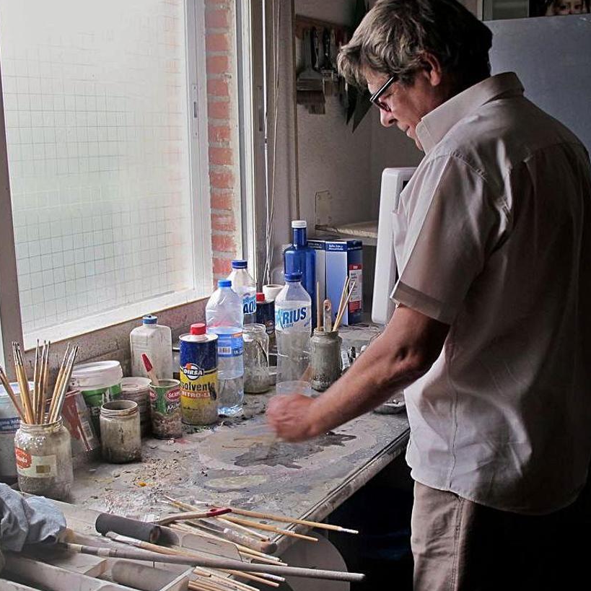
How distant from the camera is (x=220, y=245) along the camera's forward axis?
259 centimetres

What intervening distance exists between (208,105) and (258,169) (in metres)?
0.25

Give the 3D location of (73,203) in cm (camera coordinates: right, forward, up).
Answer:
(-56, 205, 23)

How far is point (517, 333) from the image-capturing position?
4.53 feet

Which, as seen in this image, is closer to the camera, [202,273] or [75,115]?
[75,115]

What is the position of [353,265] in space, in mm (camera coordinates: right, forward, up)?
(194, 2738, 102)

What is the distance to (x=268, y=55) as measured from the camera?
8.45 feet

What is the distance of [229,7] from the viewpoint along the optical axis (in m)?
2.45

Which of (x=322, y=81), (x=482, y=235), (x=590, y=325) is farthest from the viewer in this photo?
(x=322, y=81)

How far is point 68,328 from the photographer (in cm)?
204

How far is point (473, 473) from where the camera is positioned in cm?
142

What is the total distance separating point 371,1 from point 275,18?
747mm

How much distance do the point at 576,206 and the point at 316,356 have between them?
0.90m

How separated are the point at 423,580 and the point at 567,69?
1.54m

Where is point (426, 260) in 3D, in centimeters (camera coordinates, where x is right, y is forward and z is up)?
(21, 129, 6)

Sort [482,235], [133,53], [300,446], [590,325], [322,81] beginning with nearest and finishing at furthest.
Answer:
[482,235] < [590,325] < [300,446] < [133,53] < [322,81]

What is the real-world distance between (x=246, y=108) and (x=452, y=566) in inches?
61.1

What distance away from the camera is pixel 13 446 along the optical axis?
1632 mm

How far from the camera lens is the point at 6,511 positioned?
1324mm

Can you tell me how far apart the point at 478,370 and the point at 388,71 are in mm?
570

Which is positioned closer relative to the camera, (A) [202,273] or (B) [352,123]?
(A) [202,273]

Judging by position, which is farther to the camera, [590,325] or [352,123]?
[352,123]

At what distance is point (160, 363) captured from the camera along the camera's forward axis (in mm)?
2046
